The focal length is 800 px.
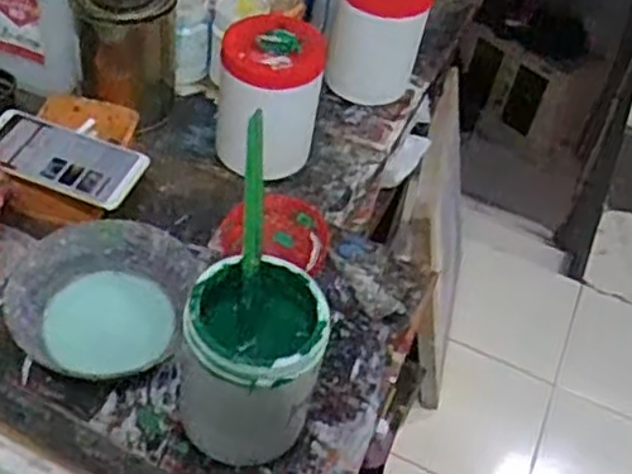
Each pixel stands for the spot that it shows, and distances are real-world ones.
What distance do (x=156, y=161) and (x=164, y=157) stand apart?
21 mm

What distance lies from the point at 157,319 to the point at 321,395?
150mm

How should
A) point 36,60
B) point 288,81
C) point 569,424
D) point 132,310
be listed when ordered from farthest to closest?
point 569,424 → point 36,60 → point 288,81 → point 132,310

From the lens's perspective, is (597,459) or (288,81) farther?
(597,459)

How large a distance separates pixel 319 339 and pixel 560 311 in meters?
1.35

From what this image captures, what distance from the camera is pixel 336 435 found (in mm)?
654

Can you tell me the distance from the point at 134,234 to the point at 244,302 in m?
0.15

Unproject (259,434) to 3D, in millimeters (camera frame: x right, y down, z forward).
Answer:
(-45, 154, 633)

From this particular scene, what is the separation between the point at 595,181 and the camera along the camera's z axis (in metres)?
2.27

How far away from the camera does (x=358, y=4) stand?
2.796 feet

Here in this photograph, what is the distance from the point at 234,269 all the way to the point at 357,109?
0.40 m

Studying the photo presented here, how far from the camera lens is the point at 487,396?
5.602 feet

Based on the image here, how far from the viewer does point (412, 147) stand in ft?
4.20

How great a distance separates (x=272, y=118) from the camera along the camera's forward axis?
30.30 inches

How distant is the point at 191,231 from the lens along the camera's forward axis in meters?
0.78

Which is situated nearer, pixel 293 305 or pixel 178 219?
pixel 293 305

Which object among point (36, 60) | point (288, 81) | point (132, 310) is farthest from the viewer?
point (36, 60)

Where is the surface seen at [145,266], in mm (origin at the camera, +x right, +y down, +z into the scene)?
(-148, 25, 688)

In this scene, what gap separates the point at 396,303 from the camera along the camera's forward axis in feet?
2.45

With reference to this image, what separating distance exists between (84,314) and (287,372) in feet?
0.70

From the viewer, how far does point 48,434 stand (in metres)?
0.46

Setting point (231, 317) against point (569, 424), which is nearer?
point (231, 317)

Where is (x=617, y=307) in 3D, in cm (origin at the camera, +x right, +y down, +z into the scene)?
(65.1, 15.2, 181.9)
